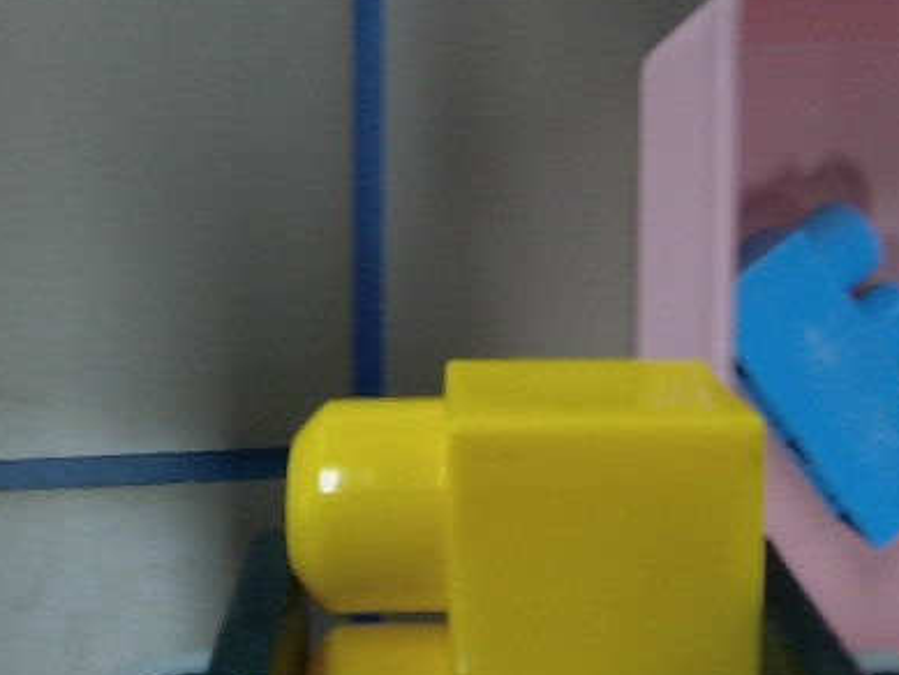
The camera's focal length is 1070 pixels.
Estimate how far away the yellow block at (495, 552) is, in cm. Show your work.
Physical size ~ 5.8 cm
Opposite edges: (292, 552), (761, 552)
Size in the image = 761 - 292 = 469 px
Distance = focal length * physical size / size in the image = 1070 * 5.8 / 469 = 13.2 cm
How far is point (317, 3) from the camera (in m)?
0.328
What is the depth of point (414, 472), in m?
0.137
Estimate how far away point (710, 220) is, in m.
0.229
